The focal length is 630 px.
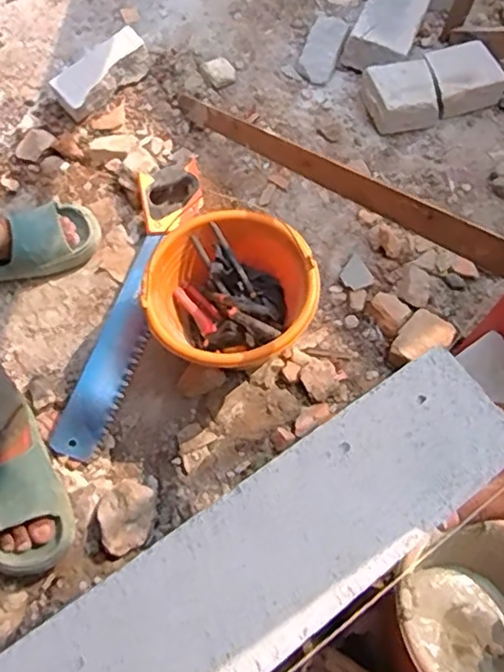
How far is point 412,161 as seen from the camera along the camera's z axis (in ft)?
3.99

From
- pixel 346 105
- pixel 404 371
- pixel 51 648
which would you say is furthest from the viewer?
pixel 346 105

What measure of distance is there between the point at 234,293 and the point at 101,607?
2.342ft

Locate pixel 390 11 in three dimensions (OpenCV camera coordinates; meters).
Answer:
(0.308, -0.724, 1.335)

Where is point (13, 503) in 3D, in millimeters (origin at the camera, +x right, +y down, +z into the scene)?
(-314, 220, 862)

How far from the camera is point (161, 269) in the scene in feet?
3.15

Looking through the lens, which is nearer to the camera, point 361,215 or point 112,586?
point 112,586

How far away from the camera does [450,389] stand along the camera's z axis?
34.6 centimetres

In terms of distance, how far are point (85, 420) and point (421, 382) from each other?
0.76m

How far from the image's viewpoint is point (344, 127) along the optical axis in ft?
4.08

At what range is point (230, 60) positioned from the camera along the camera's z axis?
50.97 inches

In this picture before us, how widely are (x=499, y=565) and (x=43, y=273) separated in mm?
873

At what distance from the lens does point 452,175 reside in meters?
1.20

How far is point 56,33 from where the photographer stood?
52.75 inches

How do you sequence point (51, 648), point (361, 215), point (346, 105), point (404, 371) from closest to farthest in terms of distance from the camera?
1. point (51, 648)
2. point (404, 371)
3. point (361, 215)
4. point (346, 105)

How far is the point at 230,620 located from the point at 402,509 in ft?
0.32

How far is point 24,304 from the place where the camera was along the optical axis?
1133mm

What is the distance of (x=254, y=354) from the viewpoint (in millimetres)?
870

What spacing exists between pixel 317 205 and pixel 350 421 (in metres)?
0.88

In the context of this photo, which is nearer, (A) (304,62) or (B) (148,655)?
(B) (148,655)

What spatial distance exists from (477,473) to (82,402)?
797mm

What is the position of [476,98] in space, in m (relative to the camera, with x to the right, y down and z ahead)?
(0.463, -0.489, 1.242)
